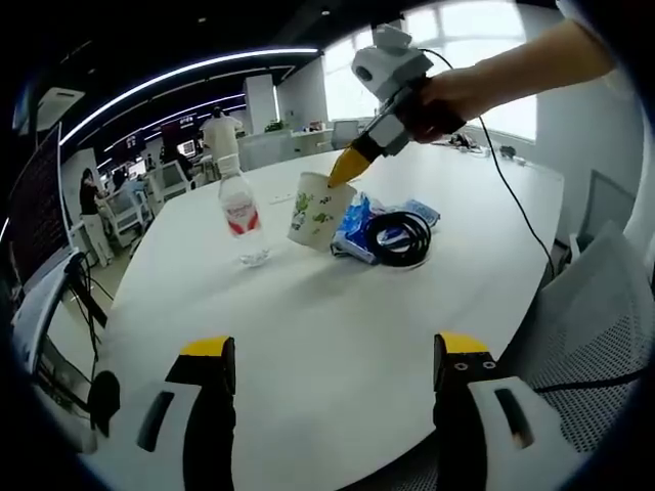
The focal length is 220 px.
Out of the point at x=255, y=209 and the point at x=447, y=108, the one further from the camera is the point at x=255, y=209.
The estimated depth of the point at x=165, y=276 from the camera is 12.9 inches.
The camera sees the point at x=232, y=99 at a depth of 180.0 inches.
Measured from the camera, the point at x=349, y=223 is 13.6 inches away.
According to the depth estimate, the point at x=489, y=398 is 1.9 inches from the camera.
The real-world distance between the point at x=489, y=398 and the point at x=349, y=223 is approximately 12.3 inches.
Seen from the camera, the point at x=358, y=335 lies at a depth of 8.5 inches.
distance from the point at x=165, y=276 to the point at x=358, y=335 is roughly 15.0 inches
